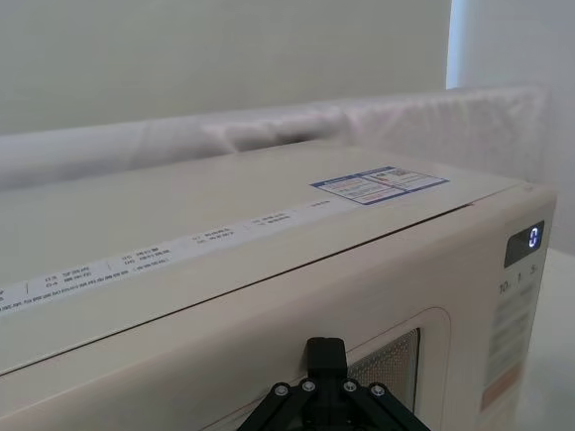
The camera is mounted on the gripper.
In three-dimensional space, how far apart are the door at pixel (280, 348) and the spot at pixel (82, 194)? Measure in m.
0.230 metres.

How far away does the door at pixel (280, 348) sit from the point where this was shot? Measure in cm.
16.8 centimetres.

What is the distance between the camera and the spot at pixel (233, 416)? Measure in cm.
16.4 centimetres.

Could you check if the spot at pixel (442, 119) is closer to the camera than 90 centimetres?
Yes.

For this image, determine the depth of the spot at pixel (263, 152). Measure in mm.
454 millimetres.

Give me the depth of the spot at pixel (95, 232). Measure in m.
0.237 metres.

